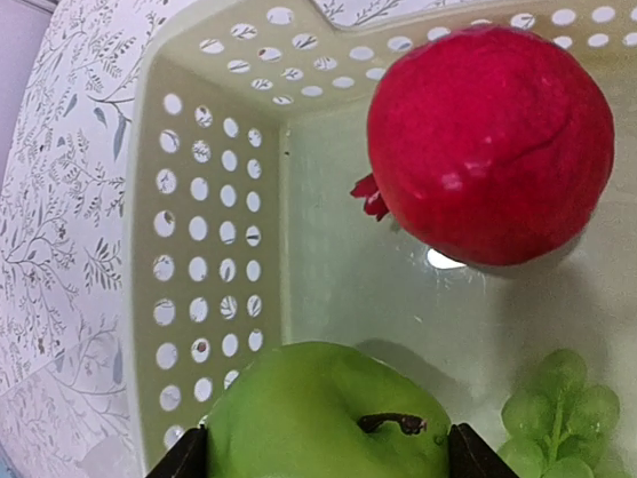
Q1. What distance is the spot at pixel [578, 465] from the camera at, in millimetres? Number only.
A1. 88

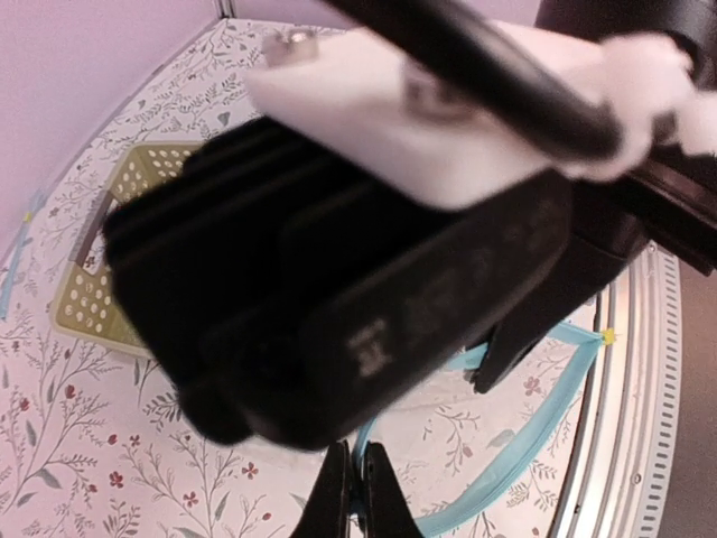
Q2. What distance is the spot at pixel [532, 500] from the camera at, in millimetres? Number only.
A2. 266

